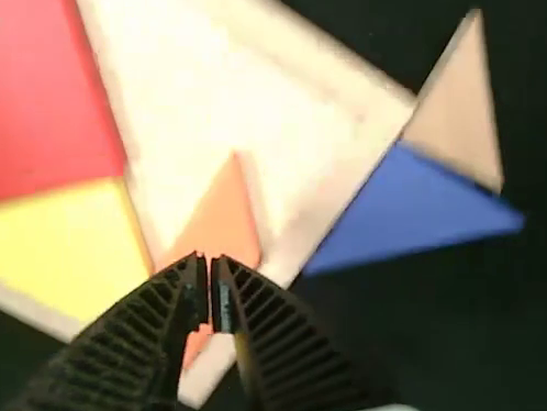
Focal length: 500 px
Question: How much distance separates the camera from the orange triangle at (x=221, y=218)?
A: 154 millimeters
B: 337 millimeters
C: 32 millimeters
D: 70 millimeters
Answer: A: 154 millimeters

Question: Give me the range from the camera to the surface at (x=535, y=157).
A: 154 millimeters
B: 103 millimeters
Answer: A: 154 millimeters

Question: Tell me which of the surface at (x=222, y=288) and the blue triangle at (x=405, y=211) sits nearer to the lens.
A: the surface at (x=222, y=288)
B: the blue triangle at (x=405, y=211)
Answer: A: the surface at (x=222, y=288)

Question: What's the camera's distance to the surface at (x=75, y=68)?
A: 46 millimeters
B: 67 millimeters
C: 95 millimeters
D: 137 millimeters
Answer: D: 137 millimeters

